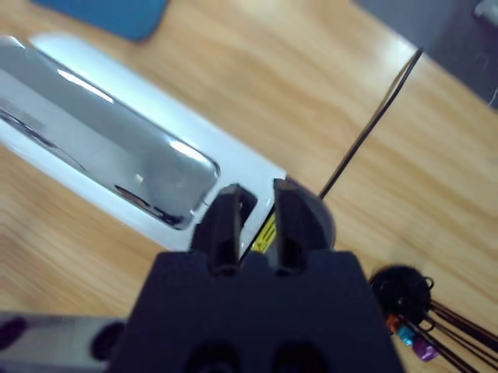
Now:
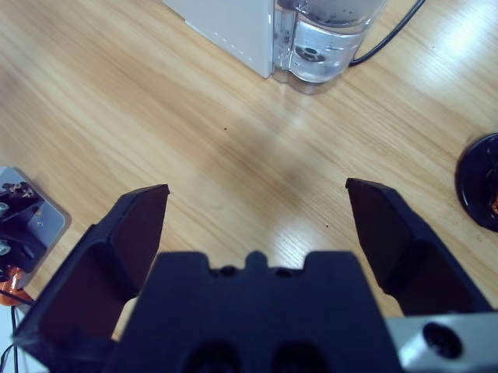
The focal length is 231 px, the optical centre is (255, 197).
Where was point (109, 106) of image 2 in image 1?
[110, 267]
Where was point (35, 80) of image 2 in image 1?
[40, 248]
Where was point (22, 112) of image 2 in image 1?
[34, 275]
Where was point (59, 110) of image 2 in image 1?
[68, 273]
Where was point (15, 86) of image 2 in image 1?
[23, 253]
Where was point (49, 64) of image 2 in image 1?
[50, 235]
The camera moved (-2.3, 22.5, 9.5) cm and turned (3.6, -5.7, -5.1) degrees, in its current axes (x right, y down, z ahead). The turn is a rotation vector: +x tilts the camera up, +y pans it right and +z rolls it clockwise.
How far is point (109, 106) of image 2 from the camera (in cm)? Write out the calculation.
In image 1: (110, 267)
Lens distortion: small
With the camera's turn undone = (110, 267) rotated by (-3.6, 5.7, 5.1) degrees = (132, 267)
Disparity in y = 267 − 106 = 161 px
Pixels from centre = 267 − 197 = 70 px
Depth = (focal length × move down − pixels from centre × move ahead) / disparity = (231 × 22.5 − 70 × 9.5) / 161 = (5197.5 − 665) / 161 = 4532.5 / 161 = 28.2 cm
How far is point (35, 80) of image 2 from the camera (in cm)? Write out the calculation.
In image 1: (40, 248)
Lens distortion: too large to triangulate
Depth by eye ≈ 28.7 cm
